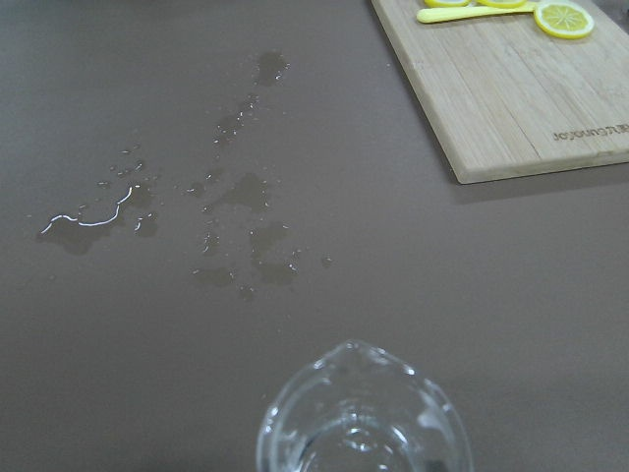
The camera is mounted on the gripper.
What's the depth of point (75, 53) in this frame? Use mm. The camera is 491 mm from point (75, 53).
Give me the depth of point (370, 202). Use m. Its depth is about 0.359 m.
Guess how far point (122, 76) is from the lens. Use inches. Its depth is about 18.3 in.
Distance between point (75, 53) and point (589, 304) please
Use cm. Around 53.9 cm.
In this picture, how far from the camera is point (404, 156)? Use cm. 38.9 cm from the camera.
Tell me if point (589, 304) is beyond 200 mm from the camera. Yes
